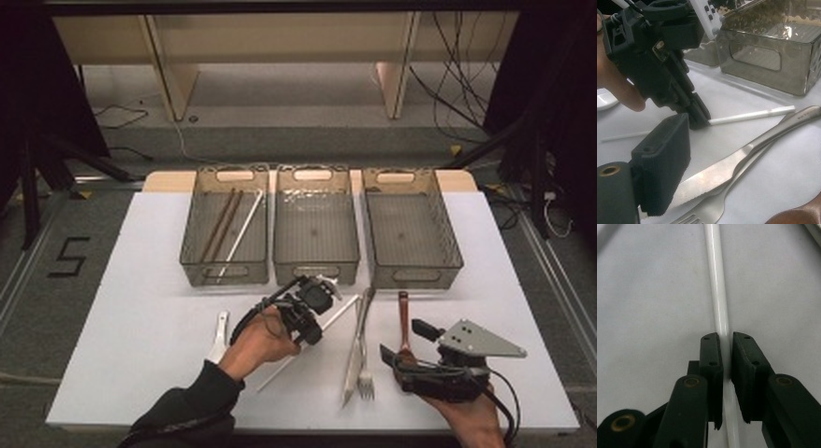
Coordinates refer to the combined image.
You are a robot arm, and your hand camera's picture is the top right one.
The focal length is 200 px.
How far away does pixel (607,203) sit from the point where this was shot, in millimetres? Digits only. 53
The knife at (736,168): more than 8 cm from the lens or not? Yes
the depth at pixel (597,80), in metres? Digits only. 0.20
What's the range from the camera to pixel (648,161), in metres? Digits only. 0.07
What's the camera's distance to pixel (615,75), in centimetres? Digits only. 20
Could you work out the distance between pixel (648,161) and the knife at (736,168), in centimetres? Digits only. 15
